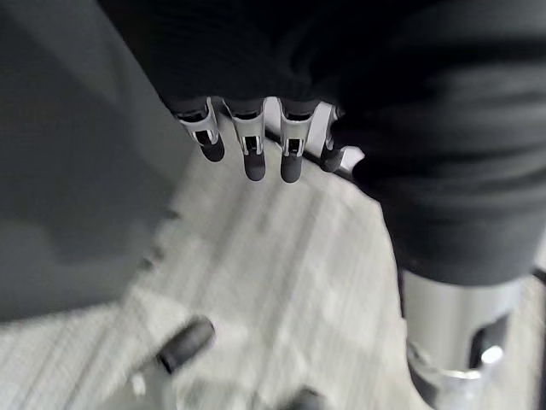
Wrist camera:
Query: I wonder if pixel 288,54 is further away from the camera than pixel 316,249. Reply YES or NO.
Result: NO
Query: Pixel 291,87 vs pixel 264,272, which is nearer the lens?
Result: Pixel 291,87 sits closer.
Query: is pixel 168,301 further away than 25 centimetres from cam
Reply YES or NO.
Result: YES
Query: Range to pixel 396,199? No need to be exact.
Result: Somewhere near 6 centimetres.
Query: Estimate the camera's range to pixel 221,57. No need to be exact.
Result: It's 7 centimetres away.
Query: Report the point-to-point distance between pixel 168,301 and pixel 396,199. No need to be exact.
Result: Just about 61 centimetres.
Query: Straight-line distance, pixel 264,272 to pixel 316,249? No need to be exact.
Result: roughly 15 centimetres
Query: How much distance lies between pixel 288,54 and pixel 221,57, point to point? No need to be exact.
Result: Straight line: 2 centimetres.
